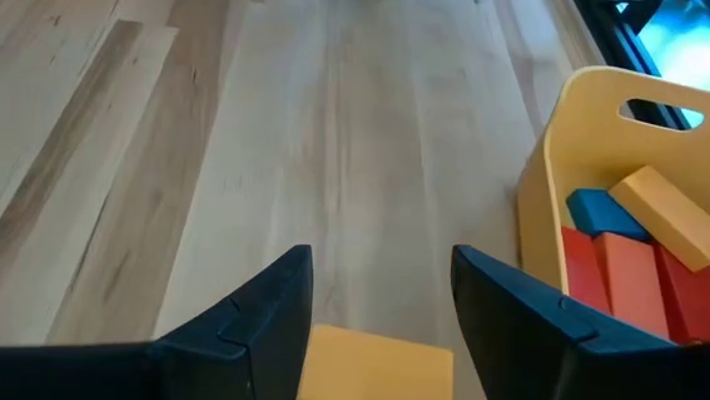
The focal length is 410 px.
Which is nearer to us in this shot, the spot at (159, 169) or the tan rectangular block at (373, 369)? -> The tan rectangular block at (373, 369)
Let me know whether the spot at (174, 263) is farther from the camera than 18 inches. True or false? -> False
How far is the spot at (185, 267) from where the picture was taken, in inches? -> 7.9 inches
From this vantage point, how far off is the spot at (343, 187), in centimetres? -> 24.4 centimetres
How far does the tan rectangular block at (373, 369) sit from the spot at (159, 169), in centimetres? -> 16.0 centimetres
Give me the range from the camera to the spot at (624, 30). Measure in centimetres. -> 37.3 centimetres
